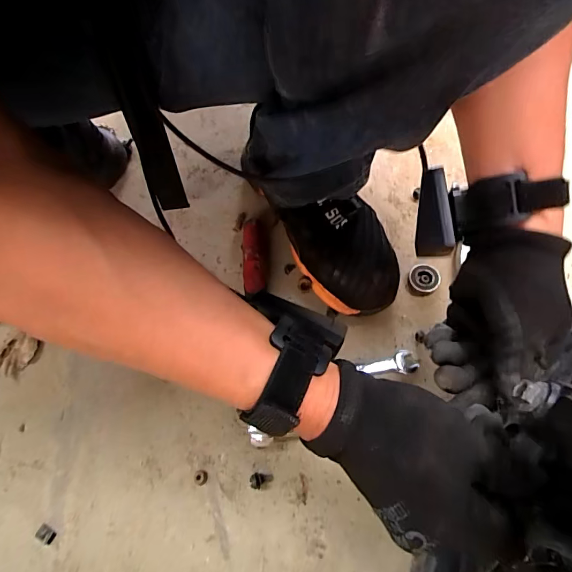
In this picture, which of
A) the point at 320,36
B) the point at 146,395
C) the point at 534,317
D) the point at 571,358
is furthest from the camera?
the point at 146,395

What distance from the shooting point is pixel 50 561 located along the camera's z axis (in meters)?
0.35

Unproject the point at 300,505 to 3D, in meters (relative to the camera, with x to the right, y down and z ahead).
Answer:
(0.014, 0.204, 0.359)

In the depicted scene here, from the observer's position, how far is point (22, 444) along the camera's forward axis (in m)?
0.39

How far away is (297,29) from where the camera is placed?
0.17 meters

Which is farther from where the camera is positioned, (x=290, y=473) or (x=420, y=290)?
(x=420, y=290)

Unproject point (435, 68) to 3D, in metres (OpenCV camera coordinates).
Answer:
(0.059, -0.086, 0.153)

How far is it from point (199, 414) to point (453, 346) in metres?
0.25

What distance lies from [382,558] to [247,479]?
0.446 ft

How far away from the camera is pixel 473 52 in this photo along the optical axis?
0.460 feet

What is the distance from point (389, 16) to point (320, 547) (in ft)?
1.27

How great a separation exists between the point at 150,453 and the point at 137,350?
247 millimetres

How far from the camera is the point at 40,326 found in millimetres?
174

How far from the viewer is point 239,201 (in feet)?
1.65

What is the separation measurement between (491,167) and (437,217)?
0.05 metres

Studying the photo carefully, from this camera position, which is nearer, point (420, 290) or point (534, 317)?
point (534, 317)

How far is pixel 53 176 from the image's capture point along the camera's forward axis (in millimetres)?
184

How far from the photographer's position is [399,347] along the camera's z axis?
1.370 feet

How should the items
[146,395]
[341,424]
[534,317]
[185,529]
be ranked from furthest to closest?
[146,395]
[185,529]
[534,317]
[341,424]

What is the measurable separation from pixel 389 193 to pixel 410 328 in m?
0.18

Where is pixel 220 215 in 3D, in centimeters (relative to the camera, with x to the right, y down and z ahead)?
(-8.4, -9.1, 49.8)

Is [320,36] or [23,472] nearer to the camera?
[320,36]

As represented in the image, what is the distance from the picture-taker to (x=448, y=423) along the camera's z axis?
207mm
